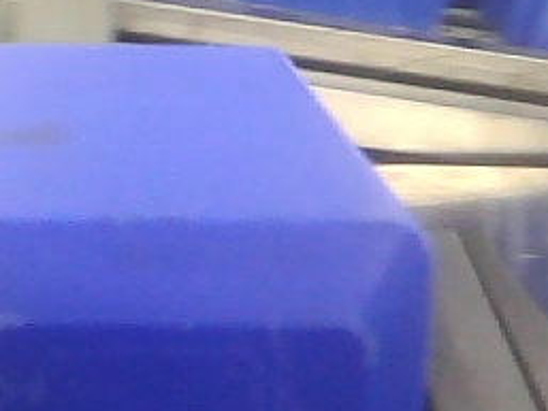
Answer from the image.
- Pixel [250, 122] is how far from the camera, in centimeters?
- 10.6 centimeters
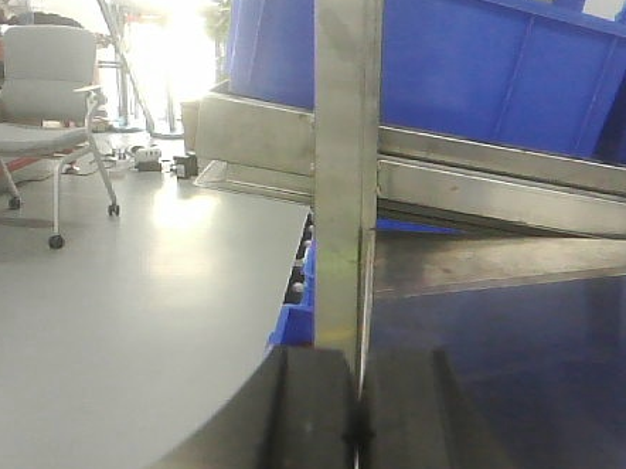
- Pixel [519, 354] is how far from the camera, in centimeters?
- 46.0 centimeters
